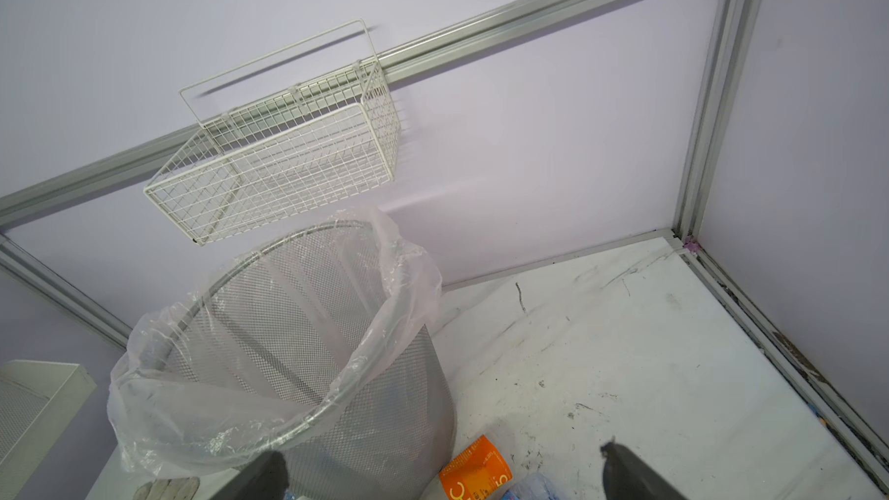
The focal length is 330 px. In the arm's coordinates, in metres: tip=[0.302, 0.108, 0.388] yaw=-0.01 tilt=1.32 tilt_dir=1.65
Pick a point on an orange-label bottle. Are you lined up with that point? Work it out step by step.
Orange-label bottle: pixel (476, 473)
Going straight down, the gripper lands: below the picture
Error right in the picture ~ -0.058 m
Error up in the picture ~ 0.105 m
Picture right, in the arm's axes = (cos(yaw), sin(yaw)) = (cos(-0.01), sin(-0.01)) = (1.000, -0.010)
Picture up, in the arm's axes = (-sin(yaw), cos(yaw)) = (0.010, 1.000)
Move = error right * picture right + error up * picture up = -0.058 * (1.000, -0.010) + 0.105 * (0.010, 1.000) = (-0.057, 0.106) m
Goal = tip + move = (0.302, 0.108) + (-0.057, 0.106) = (0.245, 0.214) m
Length of the move = sqrt((-0.057)**2 + 0.106**2) = 0.120 m
Lined up (within 0.02 m)? 0.120 >= 0.02, so no
